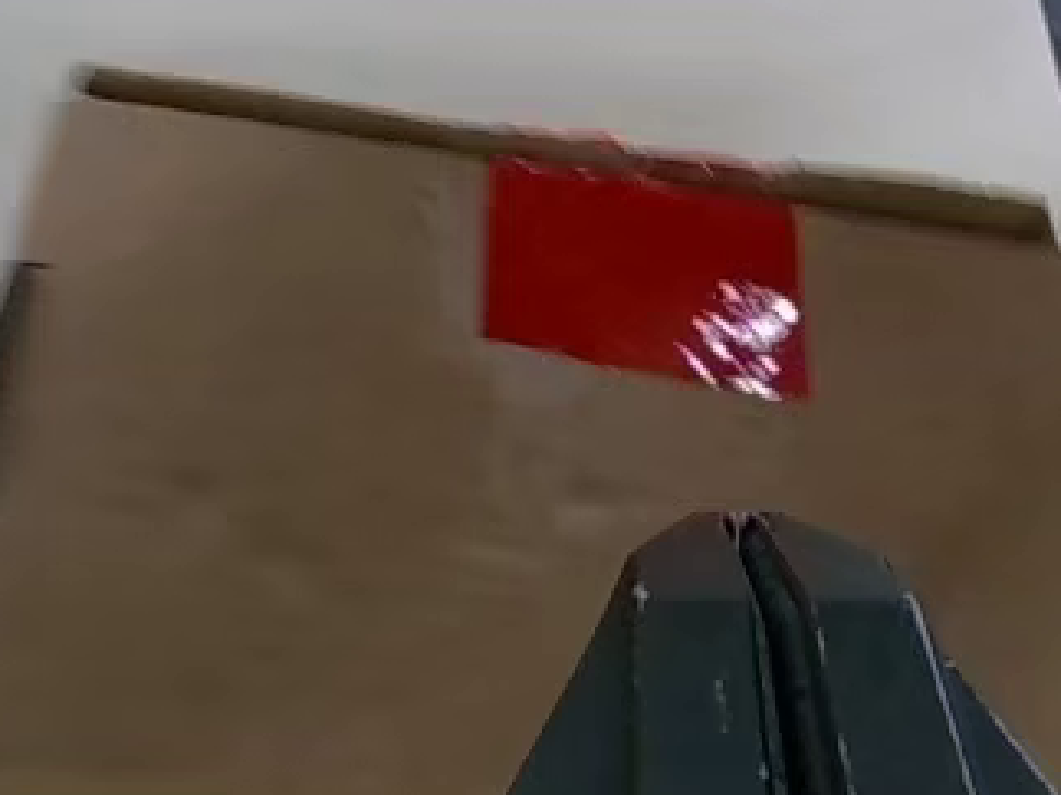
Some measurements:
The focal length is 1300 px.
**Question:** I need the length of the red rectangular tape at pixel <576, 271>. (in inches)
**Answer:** Looks like 1.6 in.

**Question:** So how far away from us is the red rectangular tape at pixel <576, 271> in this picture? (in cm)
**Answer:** About 15.9 cm.

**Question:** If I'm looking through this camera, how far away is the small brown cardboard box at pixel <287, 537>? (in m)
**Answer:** It's roughly 0.134 m from the lens.

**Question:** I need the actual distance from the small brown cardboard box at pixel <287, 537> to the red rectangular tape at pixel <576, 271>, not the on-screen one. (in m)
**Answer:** Just about 0.049 m.

